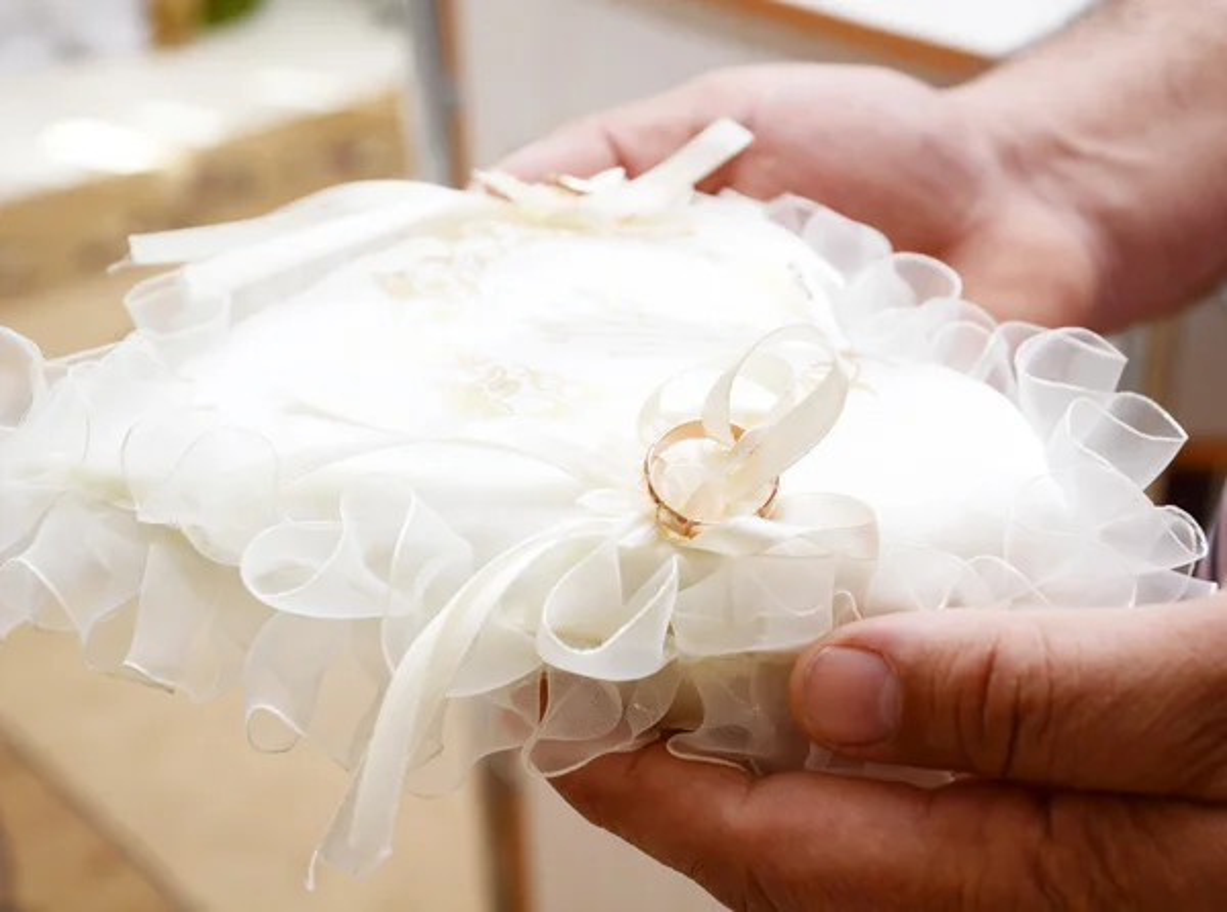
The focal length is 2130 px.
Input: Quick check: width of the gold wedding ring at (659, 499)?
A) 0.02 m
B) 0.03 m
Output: A
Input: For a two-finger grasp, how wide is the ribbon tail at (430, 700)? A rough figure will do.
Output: 0.01 m
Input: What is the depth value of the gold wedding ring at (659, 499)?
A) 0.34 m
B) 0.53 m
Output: A
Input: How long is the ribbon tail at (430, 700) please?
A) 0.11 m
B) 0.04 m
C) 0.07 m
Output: C
